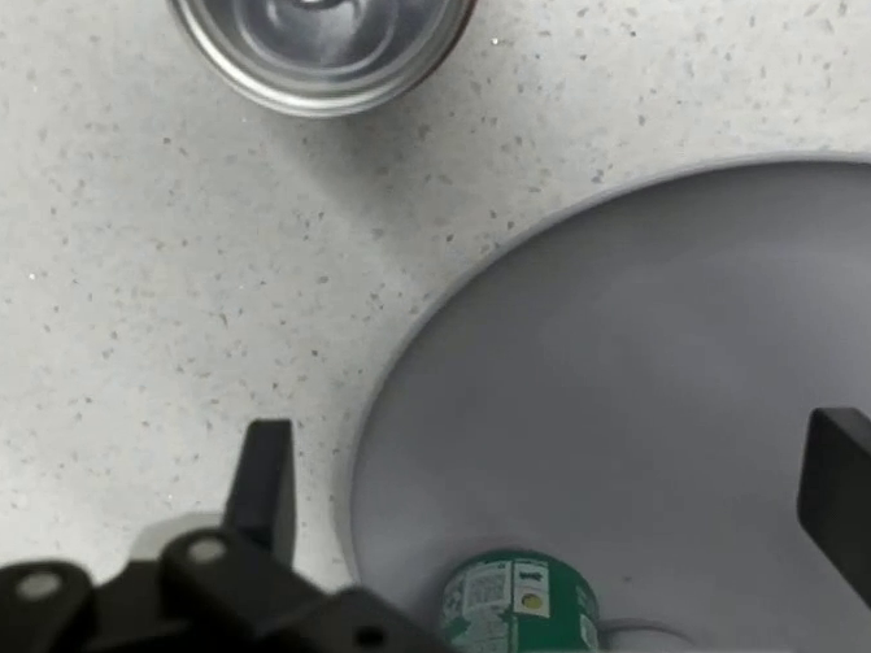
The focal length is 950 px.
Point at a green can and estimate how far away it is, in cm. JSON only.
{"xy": [517, 608], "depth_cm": 31.1}
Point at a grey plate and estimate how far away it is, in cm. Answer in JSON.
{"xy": [701, 343], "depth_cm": 29.3}
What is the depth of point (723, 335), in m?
0.29
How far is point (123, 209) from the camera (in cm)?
29.8
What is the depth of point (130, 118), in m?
0.28
